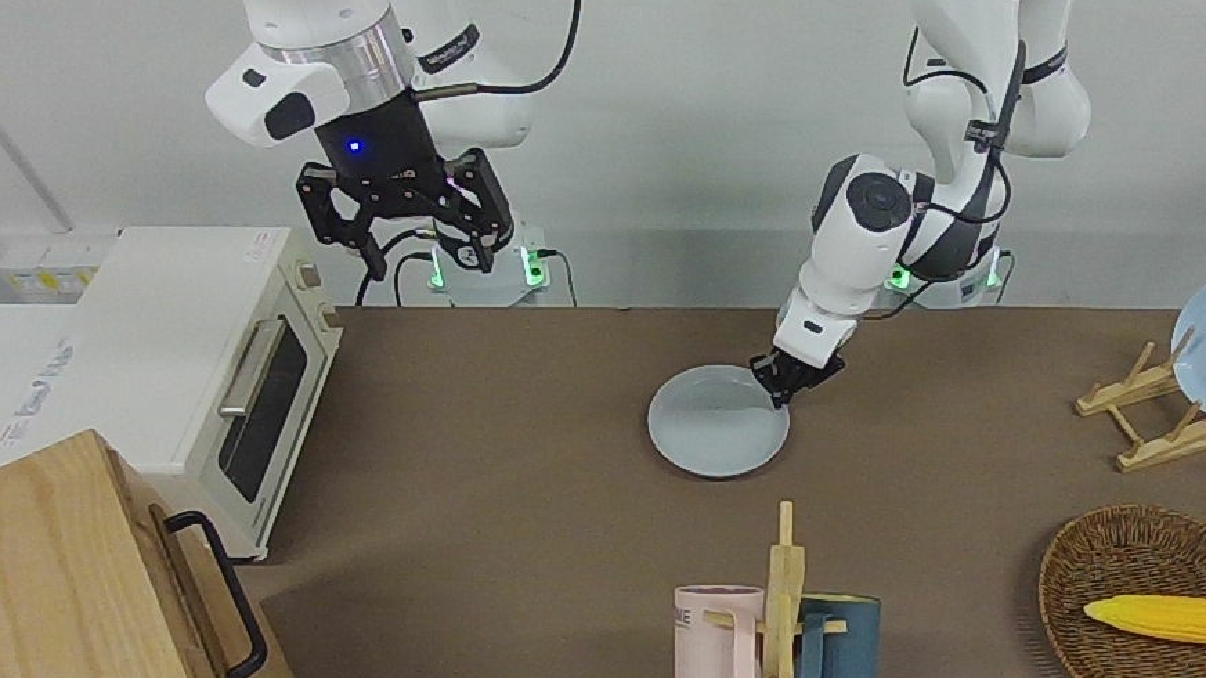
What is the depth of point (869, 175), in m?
0.86
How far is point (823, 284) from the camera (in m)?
0.91
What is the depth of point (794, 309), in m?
0.94
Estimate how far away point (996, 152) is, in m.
0.90
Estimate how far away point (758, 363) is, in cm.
104.5
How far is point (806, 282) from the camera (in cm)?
92.8
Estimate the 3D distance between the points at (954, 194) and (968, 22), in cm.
16.5
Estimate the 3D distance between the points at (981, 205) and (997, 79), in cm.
12.5
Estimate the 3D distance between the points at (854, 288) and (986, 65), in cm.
26.0
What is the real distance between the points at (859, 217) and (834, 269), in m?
0.06
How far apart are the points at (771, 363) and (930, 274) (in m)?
0.22
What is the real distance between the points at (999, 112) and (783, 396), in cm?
41.6
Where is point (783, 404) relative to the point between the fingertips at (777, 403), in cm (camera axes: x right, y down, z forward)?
0.7, 0.3, -1.1
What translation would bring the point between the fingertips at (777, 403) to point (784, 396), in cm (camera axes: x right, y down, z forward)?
0.8, -0.8, -2.2
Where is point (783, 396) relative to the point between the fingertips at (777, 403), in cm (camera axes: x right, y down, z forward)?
0.5, -0.7, -3.1
